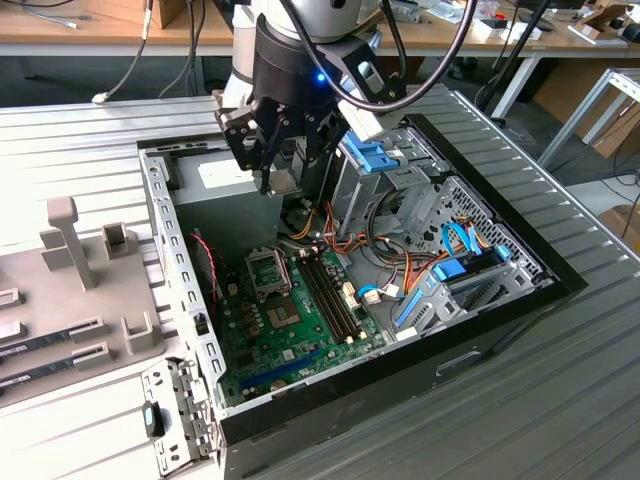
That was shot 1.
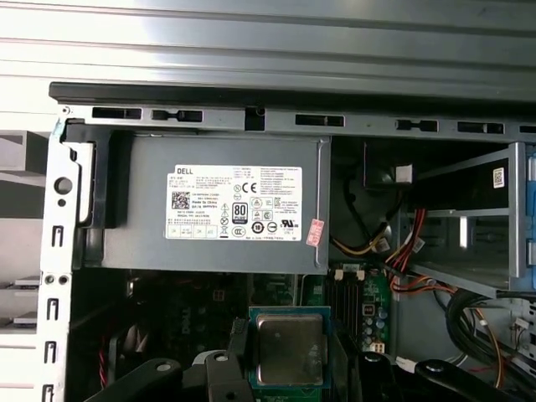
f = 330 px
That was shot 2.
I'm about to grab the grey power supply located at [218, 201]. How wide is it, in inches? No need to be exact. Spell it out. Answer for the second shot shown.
Three inches.
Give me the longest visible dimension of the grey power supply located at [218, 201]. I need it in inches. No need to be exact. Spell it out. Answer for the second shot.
Four inches.
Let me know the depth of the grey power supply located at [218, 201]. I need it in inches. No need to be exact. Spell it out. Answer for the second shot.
Seven inches.
